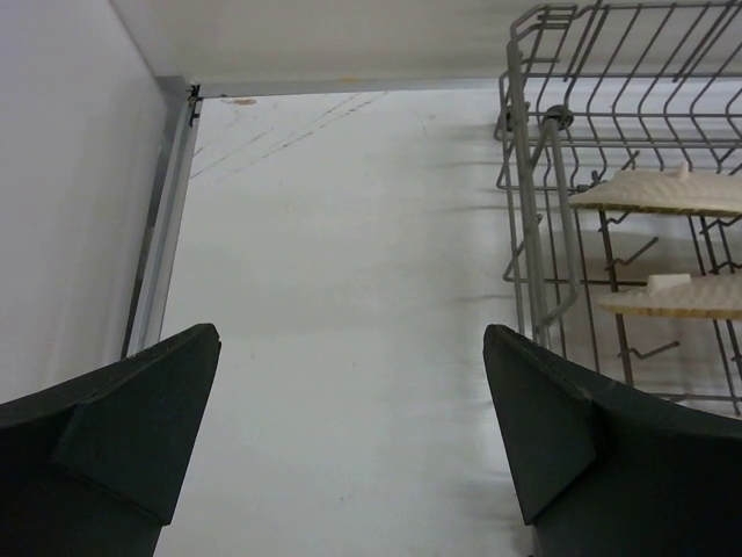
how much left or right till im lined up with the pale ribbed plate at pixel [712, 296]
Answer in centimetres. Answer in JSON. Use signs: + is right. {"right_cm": 22.7}
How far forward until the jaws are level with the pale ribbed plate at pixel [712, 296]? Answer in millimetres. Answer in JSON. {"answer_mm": 96}
